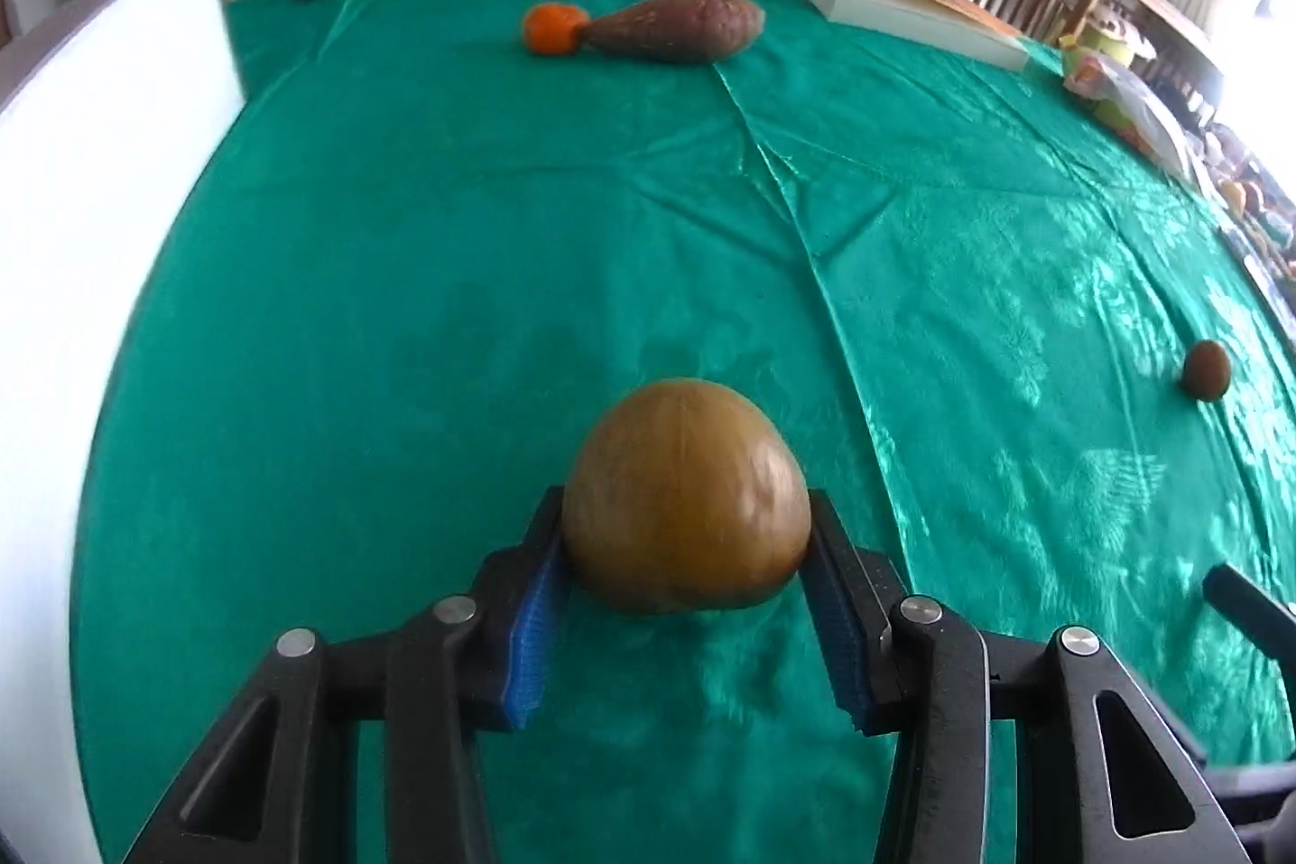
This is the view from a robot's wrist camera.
From the yellow-brown fruit @ (688, 505) to the sweet potato @ (692, 24) it is 23.4 cm.
Between the green cloth @ (442, 240) and the sweet potato @ (692, 24), the one that lies farther from the camera is the sweet potato.
Side to side, the width of the yellow-brown fruit @ (688, 505) is about 4.5 cm.
